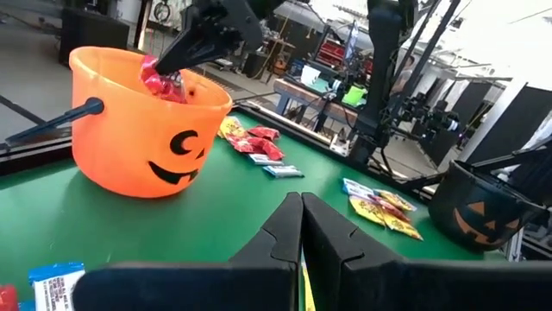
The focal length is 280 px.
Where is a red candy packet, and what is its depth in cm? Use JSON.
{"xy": [271, 133], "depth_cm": 68.9}
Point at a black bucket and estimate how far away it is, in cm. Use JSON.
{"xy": [479, 211], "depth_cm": 51.2}
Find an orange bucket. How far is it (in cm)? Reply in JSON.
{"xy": [142, 143], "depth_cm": 27.4}
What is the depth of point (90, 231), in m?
0.266
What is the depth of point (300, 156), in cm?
66.7
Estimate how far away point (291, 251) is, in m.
0.062
